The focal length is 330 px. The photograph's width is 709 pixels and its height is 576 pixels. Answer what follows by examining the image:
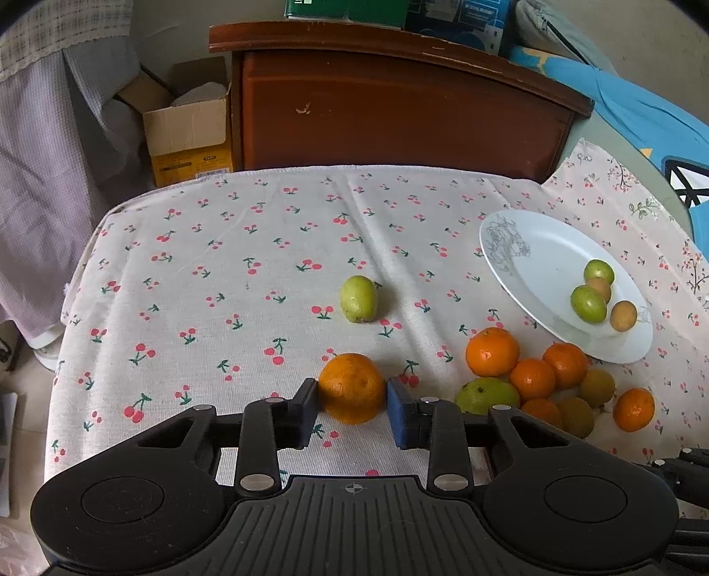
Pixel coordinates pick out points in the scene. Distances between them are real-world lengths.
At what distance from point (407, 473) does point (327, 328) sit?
3.93 inches

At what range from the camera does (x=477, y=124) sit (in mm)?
348

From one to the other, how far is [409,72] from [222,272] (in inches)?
10.95

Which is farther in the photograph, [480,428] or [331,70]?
[331,70]

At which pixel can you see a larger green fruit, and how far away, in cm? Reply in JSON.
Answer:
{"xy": [485, 395], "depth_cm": 15.9}

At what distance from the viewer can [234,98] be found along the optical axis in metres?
0.28

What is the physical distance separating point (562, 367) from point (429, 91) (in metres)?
0.31

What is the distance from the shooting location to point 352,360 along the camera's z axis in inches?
5.78

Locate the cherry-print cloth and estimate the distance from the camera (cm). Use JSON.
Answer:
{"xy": [222, 266], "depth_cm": 23.1}

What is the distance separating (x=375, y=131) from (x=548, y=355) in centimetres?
29.2

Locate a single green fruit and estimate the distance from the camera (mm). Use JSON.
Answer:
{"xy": [358, 299], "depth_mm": 202}

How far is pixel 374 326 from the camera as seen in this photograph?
0.694ft

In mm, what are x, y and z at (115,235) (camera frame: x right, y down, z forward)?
(-219, -65, 239)

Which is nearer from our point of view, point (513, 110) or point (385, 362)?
point (385, 362)

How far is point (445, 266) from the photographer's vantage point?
0.26m

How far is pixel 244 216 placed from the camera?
27.6cm

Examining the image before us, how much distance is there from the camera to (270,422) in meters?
0.09

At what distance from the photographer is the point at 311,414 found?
118 millimetres

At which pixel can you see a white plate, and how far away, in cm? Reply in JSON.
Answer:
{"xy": [532, 266], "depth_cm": 27.6}

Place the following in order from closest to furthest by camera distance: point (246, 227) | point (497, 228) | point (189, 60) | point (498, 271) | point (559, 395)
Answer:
point (559, 395)
point (498, 271)
point (246, 227)
point (497, 228)
point (189, 60)

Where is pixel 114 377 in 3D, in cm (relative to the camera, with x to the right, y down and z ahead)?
(-14.3, 4.2, 15.4)
